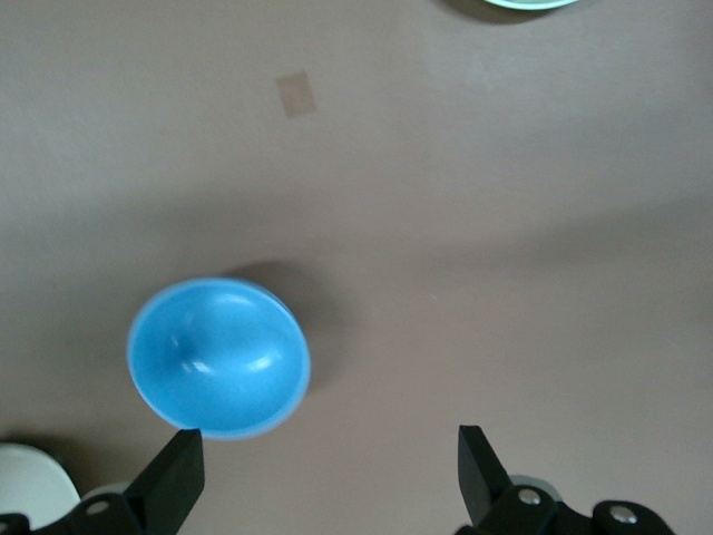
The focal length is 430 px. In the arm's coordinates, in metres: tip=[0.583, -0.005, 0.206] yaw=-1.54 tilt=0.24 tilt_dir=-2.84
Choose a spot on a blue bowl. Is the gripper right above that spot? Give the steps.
Blue bowl: at (218, 356)
Spot straight below the gripper: (330, 267)
Error right in the picture ≈ -0.099 m
Error up in the picture ≈ -0.070 m
Picture right, in the arm's axes = (cos(yaw), sin(yaw)) = (cos(-1.54), sin(-1.54)) = (0.031, -1.000)
Picture up, in the arm's axes = (-sin(yaw), cos(yaw)) = (1.000, 0.031)
Move = error right * picture right + error up * picture up = -0.099 * (0.031, -1.000) + (-0.070) * (1.000, 0.031) = (-0.073, 0.097) m
New position = tip + move = (0.583, -0.005) + (-0.073, 0.097) = (0.510, 0.092) m
Distance to move = sqrt((-0.073)^2 + 0.097^2) = 0.121 m
Lined up (within 0.02 m)? 0.121 >= 0.02, so no
